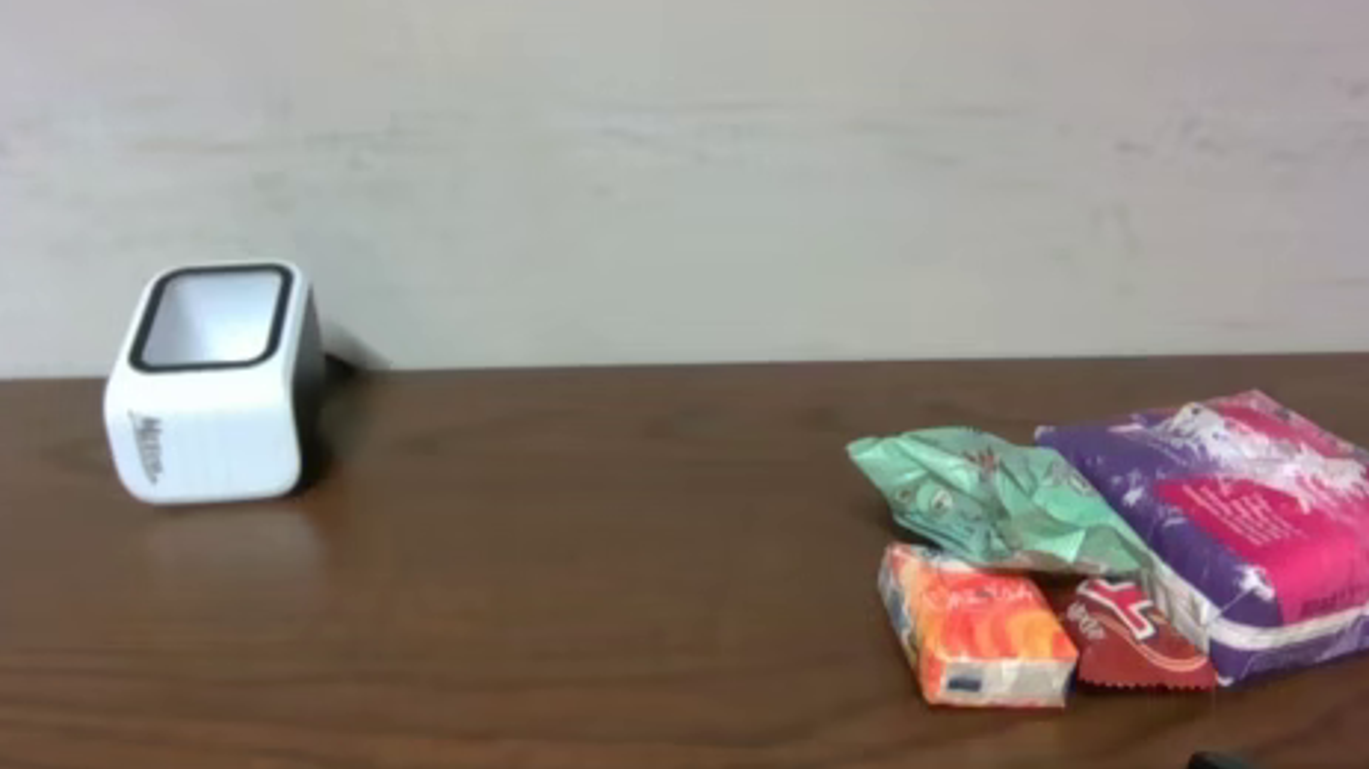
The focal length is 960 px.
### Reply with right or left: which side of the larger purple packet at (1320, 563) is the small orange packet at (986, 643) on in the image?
left

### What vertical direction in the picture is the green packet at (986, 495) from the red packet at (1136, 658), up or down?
up

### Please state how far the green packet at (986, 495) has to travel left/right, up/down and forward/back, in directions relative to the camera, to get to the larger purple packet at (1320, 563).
right by 4.0 inches / down by 1.0 inches / back by 1.8 inches

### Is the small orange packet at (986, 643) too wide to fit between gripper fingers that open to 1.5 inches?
yes

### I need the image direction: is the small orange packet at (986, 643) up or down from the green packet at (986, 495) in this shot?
down

